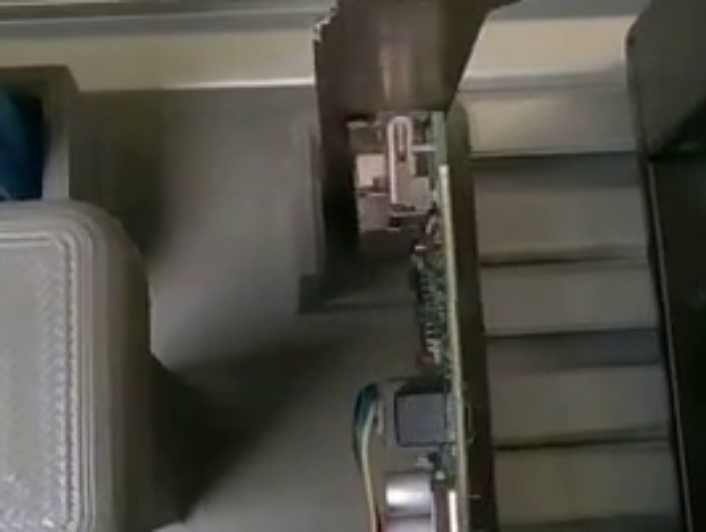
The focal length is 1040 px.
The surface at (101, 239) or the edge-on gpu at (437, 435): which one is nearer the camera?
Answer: the surface at (101, 239)
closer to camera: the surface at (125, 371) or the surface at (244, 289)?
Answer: the surface at (125, 371)
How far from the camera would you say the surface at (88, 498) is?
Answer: 7.3cm
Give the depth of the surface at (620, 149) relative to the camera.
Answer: 23.5cm
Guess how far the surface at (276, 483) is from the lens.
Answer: 21.2cm
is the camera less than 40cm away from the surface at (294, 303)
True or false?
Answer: true
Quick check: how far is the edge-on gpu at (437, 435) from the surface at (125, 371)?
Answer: 6.4cm
